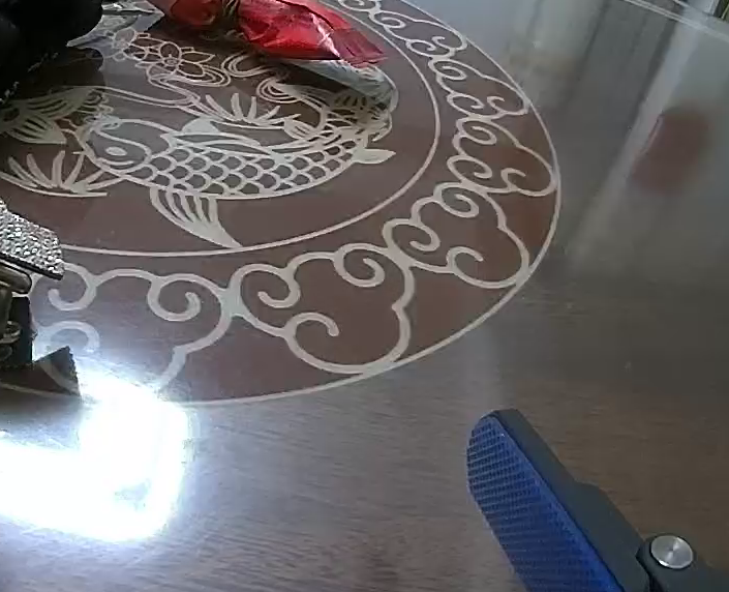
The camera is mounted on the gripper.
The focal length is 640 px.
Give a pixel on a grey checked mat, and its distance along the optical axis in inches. There isn't a grey checked mat in this view.
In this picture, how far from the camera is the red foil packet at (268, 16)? Roughly 9.6 inches
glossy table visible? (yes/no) Yes
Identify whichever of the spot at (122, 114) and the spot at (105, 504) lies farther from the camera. The spot at (122, 114)
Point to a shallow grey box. This image doesn't seem to have a shallow grey box in it.
